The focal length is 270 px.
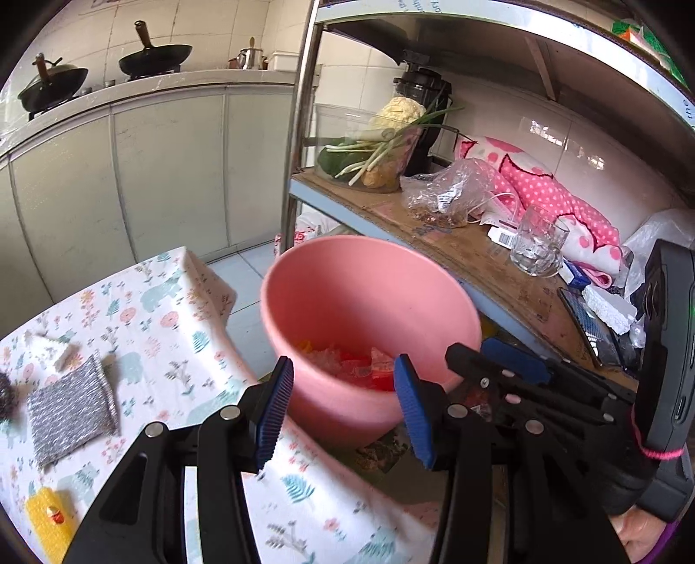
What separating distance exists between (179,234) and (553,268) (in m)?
1.08

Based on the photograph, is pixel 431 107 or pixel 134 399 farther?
pixel 431 107

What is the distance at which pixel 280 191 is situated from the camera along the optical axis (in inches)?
42.22

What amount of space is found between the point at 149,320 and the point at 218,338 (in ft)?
0.31

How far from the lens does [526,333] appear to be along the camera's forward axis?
293mm

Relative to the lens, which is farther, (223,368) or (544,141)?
(544,141)

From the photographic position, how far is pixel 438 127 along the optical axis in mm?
452

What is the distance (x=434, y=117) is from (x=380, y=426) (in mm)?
518

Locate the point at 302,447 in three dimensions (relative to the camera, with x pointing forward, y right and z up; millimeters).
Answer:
(168, -31, -109)

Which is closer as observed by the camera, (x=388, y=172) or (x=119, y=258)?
(x=388, y=172)

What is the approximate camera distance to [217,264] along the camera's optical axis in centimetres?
104.6

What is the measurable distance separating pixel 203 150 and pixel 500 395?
99.4 cm

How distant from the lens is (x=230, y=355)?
0.710 feet

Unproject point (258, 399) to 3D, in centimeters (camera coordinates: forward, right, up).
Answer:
(8.6, -3.1, -3.7)

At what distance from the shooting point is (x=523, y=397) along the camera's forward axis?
0.10 m

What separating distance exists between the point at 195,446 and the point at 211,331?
0.18 metres

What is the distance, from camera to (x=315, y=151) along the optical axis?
1.557 feet

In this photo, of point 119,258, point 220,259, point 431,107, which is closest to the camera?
point 431,107

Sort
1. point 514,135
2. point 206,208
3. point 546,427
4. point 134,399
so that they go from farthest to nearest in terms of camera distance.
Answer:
point 206,208, point 514,135, point 134,399, point 546,427

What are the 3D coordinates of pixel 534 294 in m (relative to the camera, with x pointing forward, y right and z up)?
(0.313, 0.269, 0.001)

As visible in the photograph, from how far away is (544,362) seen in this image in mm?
138

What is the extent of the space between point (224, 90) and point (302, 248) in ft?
2.60

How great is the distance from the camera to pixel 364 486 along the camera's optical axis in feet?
0.53
